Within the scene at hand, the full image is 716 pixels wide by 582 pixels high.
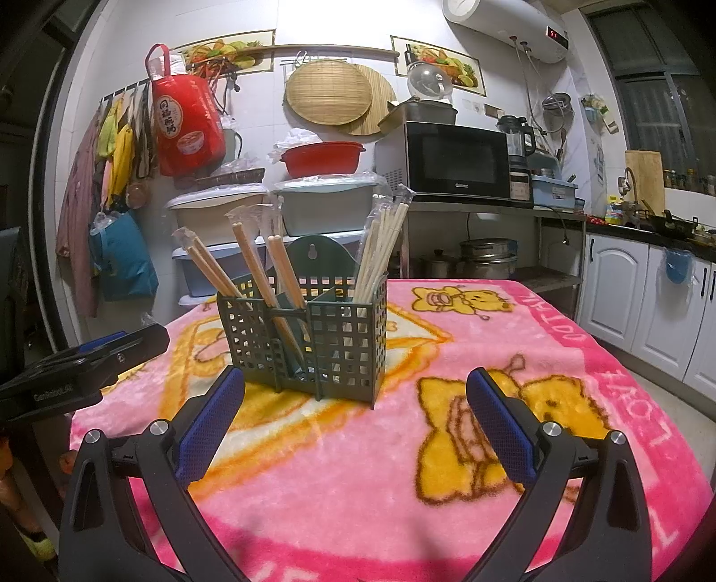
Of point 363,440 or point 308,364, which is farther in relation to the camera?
point 308,364

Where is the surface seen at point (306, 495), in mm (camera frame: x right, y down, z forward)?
(-35, 147, 159)

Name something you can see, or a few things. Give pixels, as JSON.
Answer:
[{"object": "pink plush blanket", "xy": [492, 515]}]

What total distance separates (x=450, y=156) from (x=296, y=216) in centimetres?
55.5

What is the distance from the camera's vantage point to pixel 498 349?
0.315 m

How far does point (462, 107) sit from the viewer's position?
1.174 metres

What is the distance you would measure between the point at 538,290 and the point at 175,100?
1.689 m

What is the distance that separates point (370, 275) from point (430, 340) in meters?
0.164

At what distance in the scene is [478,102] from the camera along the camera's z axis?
1.180 meters

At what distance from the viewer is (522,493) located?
133mm

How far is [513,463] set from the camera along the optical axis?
0.204 ft

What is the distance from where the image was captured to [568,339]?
32.8 cm

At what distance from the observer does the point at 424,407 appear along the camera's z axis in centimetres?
25.0

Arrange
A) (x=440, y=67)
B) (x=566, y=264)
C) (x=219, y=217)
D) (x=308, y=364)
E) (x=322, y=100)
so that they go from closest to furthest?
1. (x=308, y=364)
2. (x=219, y=217)
3. (x=322, y=100)
4. (x=440, y=67)
5. (x=566, y=264)

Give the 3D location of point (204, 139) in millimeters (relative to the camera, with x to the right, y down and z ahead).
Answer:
(-546, -561, 774)

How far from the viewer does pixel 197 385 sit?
0.293m

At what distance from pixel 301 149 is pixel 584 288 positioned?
1605 millimetres

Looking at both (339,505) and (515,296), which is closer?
(339,505)
